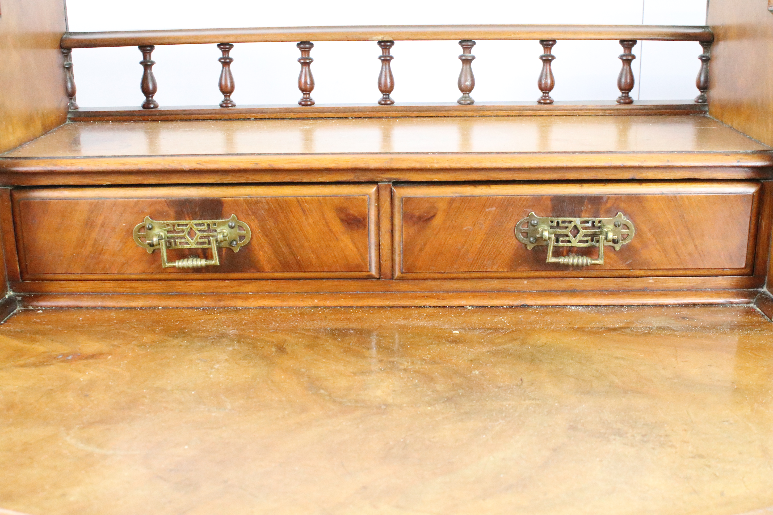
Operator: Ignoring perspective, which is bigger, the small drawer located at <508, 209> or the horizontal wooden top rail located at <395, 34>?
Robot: horizontal wooden top rail
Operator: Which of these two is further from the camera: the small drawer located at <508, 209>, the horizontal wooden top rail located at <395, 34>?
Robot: horizontal wooden top rail
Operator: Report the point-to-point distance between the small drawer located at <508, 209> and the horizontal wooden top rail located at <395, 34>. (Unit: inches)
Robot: 13.5
